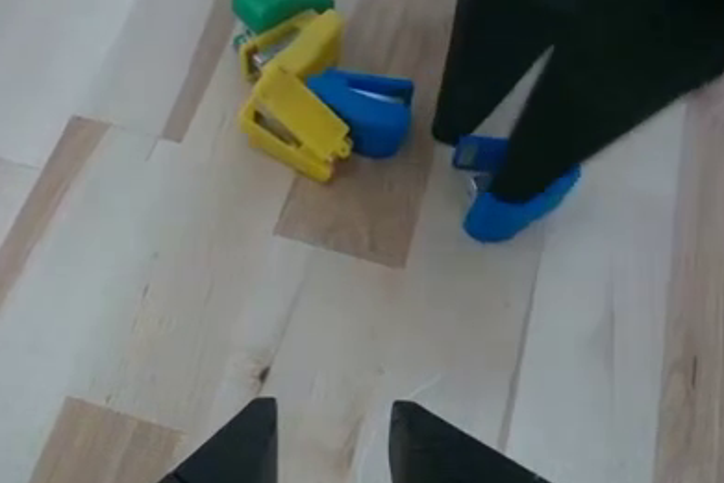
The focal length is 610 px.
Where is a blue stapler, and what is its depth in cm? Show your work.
Pixel: (371, 99)
Opposite edges: (353, 141), (363, 75)
Apparent size = √((363 − 353)² + (141 − 75)²) = 67 px
Physical size ≈ 2.4 cm
Depth = focal length × physical size ÷ apparent size = 610 × 2.4 ÷ 67 = 21.9 cm
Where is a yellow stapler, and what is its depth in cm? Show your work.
Pixel: (291, 126)
Opposite edges: (251, 97), (349, 153)
Apparent size = √((349 − 251)² + (153 − 97)²) = 113 px
Physical size ≈ 3.8 cm
Depth = focal length × physical size ÷ apparent size = 610 × 3.8 ÷ 113 = 20.5 cm
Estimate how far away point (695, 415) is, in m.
0.187
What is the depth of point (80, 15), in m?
0.245
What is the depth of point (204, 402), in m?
0.187
